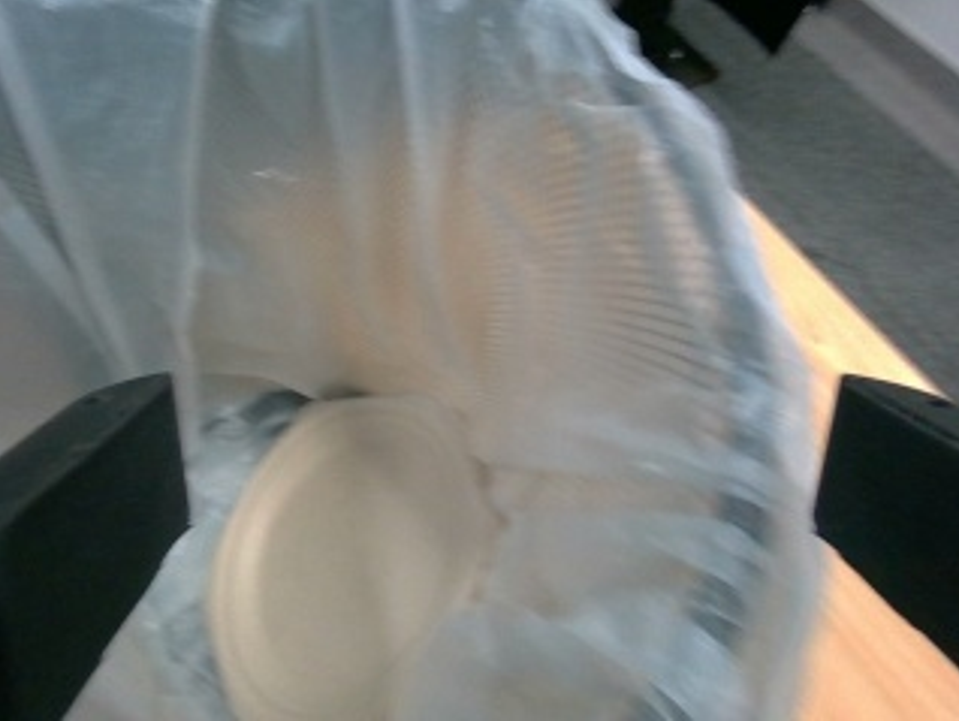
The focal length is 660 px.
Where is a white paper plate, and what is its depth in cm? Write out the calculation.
Pixel: (357, 535)
Edges: (245, 497), (431, 626)
Size in pixels = sqrt((431 - 245)^2 + (626 - 497)^2) = 226 px
Physical size ≈ 11.6 cm
Depth = focal length * physical size / size in pixels = 660 * 11.6 / 226 = 33.9 cm
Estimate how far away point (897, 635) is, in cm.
35.1
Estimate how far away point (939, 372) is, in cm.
114.5
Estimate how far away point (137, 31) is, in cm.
17.9
